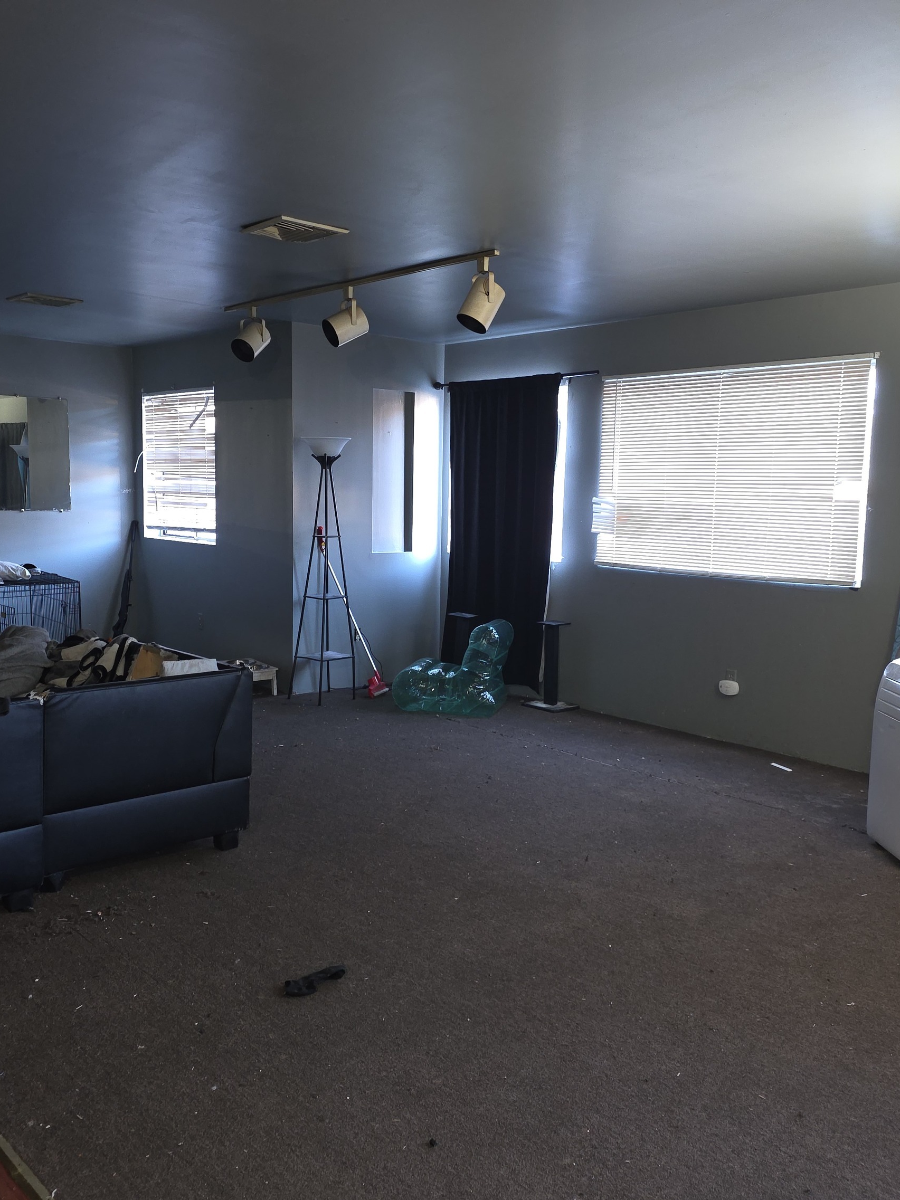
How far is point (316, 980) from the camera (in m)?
3.03
